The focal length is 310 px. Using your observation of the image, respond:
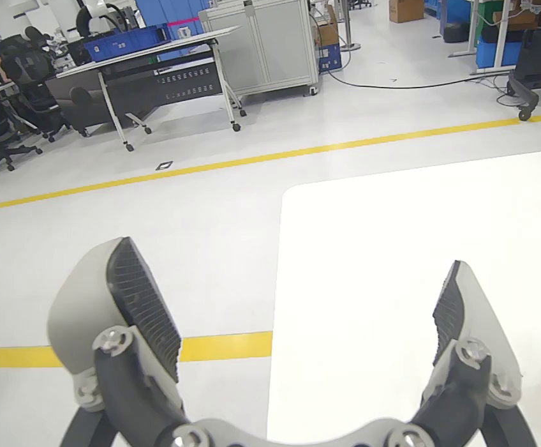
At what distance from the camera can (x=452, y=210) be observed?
393 millimetres

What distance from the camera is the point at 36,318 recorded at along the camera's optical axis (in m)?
1.631

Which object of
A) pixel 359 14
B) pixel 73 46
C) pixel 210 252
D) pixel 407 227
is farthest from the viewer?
pixel 359 14

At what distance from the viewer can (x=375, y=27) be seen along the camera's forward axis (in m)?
4.876

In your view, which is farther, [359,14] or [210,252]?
[359,14]

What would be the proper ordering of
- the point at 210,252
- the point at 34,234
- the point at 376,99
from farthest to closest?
the point at 376,99
the point at 34,234
the point at 210,252

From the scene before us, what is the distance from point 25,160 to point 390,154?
399.0 centimetres

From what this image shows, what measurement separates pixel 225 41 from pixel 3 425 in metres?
3.054

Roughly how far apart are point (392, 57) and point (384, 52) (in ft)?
0.800

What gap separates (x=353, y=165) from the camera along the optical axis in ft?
6.321

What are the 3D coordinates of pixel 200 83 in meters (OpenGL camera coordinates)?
(-0.591, 1.192, -2.762)

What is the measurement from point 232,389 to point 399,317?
92.4cm

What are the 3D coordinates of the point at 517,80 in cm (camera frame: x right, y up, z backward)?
(170.4, 100.8, -193.8)

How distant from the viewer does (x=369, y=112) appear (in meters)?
2.477

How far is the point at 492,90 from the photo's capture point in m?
2.293

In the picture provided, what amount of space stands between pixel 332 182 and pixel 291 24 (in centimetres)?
281.9

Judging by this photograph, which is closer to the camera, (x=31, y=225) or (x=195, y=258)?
(x=195, y=258)

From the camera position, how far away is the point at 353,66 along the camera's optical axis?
3534mm

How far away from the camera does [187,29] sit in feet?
8.913

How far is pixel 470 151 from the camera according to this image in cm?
173.2

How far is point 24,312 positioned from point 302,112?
2442mm

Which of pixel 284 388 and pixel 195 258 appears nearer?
pixel 284 388

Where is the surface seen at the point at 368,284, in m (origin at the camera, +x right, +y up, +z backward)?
(0.113, -0.070, -0.338)
